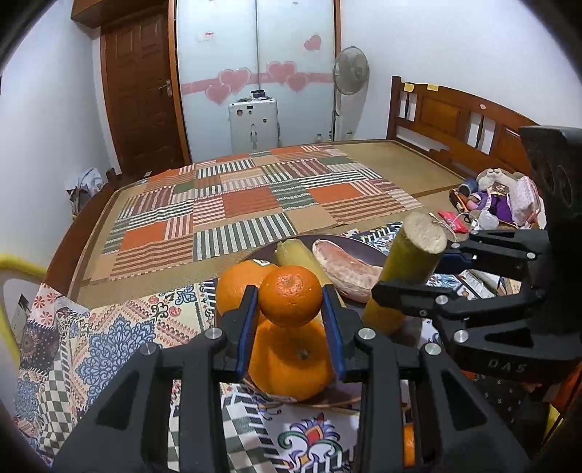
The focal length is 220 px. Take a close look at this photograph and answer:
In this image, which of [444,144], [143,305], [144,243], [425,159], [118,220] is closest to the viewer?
[143,305]

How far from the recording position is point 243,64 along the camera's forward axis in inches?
58.16

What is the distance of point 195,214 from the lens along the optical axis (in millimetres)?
709

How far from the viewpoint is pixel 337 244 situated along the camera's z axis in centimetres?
26.0

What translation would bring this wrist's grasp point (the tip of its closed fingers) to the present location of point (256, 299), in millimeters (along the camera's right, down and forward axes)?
(-17, -2, -24)

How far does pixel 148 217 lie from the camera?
2.338ft

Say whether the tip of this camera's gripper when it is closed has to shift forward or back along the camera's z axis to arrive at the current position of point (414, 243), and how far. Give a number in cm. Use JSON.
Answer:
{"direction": "back", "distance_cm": 2.3}

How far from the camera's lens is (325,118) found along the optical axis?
2.01m

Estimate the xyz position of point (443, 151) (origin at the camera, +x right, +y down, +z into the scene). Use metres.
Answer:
(0.940, -0.518, 1.085)

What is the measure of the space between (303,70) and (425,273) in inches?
85.87

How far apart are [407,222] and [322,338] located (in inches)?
3.54

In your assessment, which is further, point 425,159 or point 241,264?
point 425,159

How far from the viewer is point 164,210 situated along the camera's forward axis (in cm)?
74.6

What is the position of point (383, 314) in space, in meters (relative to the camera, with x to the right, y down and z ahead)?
(0.066, 0.057, 0.145)

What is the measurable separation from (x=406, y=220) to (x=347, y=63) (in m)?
1.76

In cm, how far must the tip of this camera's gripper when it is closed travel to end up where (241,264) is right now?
7.0

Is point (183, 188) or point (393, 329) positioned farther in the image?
point (183, 188)

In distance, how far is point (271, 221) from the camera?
66.2 centimetres

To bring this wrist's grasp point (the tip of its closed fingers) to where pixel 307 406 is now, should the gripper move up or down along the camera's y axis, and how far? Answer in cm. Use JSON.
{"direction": "down", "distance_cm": 8.5}

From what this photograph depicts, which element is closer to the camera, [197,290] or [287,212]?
[197,290]

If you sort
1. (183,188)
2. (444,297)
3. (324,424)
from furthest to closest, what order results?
(183,188) → (324,424) → (444,297)

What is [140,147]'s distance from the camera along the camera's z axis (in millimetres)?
1981

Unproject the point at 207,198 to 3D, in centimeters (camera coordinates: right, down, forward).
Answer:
(-31.6, -13.4, 78.8)

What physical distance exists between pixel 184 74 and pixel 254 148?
37.45 inches

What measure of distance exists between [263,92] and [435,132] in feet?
4.21

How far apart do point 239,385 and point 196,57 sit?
6.892 feet

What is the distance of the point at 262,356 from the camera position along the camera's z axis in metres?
0.12
